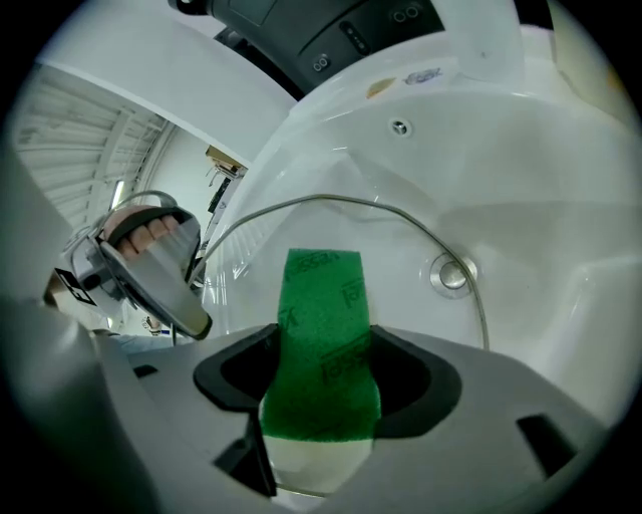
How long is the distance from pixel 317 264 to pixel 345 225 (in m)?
0.134

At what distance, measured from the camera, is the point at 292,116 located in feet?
1.025

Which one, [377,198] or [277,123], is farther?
[277,123]

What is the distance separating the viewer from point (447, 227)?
0.164m

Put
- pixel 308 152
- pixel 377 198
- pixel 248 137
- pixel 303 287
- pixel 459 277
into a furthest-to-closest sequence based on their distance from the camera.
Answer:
1. pixel 248 137
2. pixel 308 152
3. pixel 377 198
4. pixel 459 277
5. pixel 303 287

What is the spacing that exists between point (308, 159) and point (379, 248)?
0.233 m

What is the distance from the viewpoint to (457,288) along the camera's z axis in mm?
144

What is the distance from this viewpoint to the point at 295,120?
0.976 feet

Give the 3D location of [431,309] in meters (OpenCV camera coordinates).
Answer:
(0.135, 0.069, 0.156)

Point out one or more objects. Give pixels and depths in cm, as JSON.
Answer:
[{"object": "drain", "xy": [452, 273], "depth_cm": 15.3}]

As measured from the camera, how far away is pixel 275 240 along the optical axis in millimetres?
238

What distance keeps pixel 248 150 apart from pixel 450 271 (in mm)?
516

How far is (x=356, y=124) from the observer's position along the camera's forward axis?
15.7 centimetres

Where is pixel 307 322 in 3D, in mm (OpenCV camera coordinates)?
(-11, 50, 104)

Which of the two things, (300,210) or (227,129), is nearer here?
(300,210)

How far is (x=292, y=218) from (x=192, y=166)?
3657 millimetres

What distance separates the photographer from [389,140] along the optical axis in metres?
0.144

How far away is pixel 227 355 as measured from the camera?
60 mm
